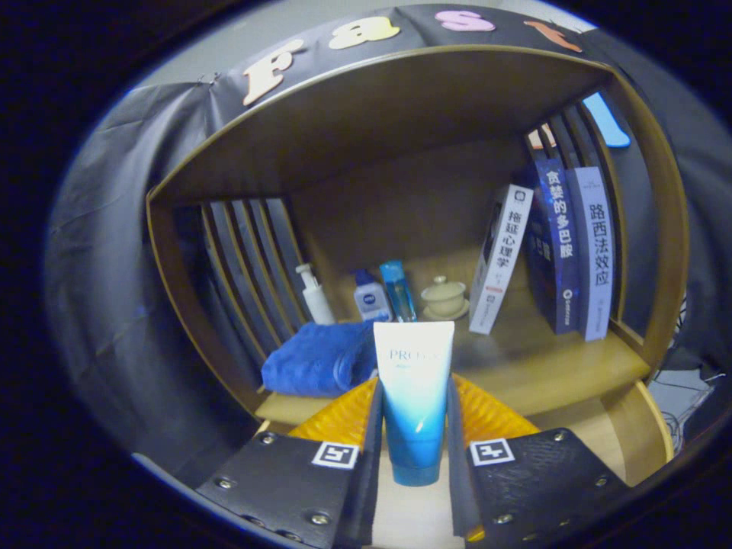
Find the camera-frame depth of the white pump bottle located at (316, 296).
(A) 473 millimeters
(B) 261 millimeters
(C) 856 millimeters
A
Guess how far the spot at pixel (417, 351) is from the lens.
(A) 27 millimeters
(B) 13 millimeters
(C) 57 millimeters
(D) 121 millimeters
D
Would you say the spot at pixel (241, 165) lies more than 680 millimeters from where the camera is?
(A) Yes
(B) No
B
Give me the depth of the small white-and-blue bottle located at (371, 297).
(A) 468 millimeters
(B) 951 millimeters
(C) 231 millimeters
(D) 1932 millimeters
A
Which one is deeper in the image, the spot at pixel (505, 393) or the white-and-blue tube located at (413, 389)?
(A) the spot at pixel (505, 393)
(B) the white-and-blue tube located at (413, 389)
A
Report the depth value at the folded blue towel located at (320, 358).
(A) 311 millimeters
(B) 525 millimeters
A
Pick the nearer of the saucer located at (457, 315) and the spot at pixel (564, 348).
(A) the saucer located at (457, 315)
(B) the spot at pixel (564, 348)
B
